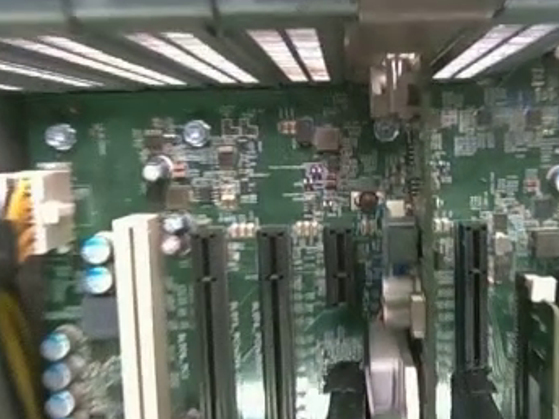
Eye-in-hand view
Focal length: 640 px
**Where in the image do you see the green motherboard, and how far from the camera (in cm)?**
(264, 177), 20.4 centimeters

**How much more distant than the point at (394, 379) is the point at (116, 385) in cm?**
8.7 centimeters.

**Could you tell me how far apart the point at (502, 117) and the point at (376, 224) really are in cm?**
5.2 centimeters.

